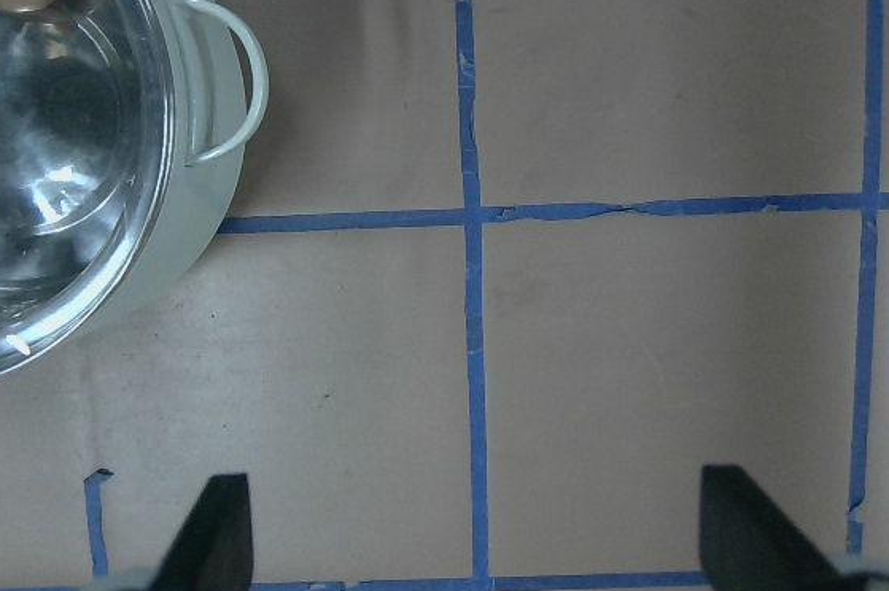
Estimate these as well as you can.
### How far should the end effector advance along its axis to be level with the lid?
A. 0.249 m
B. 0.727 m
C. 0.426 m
A.

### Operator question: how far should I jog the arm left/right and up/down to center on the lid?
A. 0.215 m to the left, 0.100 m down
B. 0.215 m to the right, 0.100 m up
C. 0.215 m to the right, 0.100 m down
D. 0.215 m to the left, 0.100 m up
D.

